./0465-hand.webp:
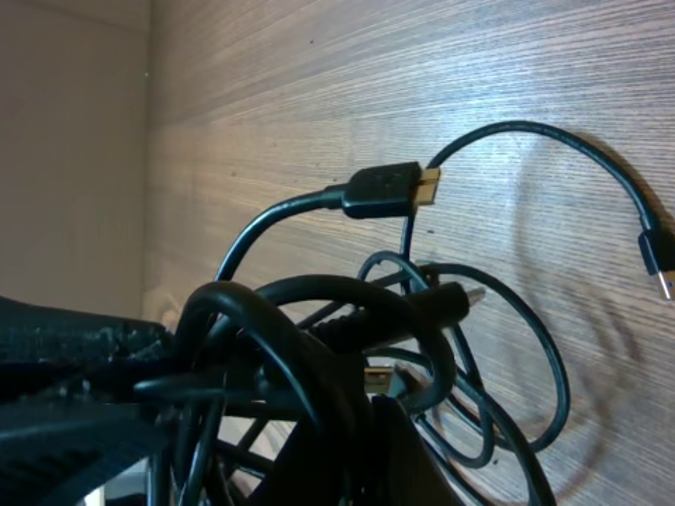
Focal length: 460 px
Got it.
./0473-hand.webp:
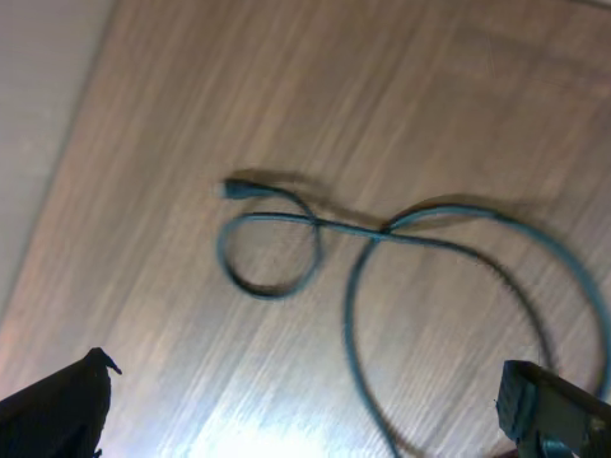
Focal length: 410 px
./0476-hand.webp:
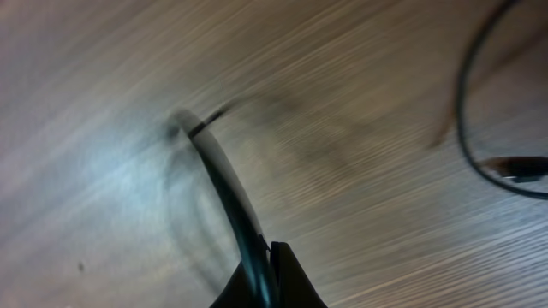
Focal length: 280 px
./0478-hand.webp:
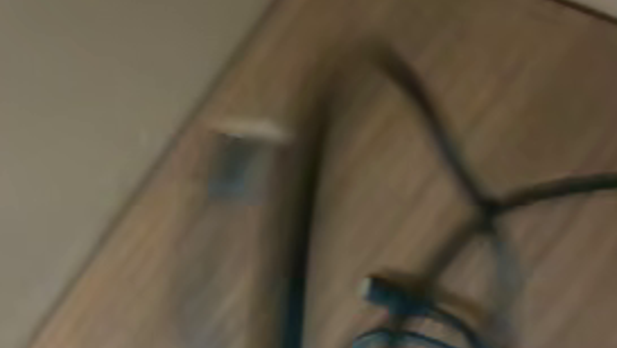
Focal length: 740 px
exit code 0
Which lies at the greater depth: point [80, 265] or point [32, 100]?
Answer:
Point [80, 265].
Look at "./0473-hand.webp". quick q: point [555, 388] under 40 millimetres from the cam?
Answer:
No.
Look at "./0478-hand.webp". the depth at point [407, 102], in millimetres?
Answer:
477 millimetres.
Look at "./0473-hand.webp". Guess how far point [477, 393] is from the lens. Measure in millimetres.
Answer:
263 millimetres.
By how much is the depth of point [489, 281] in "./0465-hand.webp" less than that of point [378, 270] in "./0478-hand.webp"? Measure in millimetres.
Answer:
174 millimetres.
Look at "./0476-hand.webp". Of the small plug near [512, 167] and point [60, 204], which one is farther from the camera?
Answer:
Point [60, 204].
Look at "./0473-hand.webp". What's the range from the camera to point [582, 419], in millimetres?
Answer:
69 millimetres.
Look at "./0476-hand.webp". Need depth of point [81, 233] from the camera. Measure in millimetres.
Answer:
368 millimetres.
